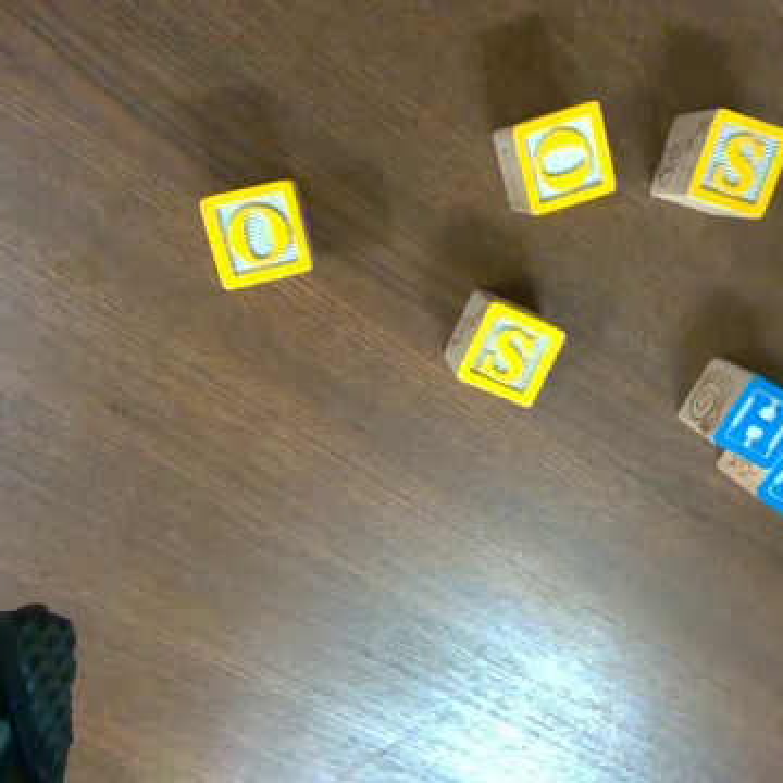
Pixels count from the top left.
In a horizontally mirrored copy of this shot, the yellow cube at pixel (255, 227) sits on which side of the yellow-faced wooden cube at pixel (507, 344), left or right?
right

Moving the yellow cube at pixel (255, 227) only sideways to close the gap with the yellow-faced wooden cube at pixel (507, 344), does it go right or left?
right

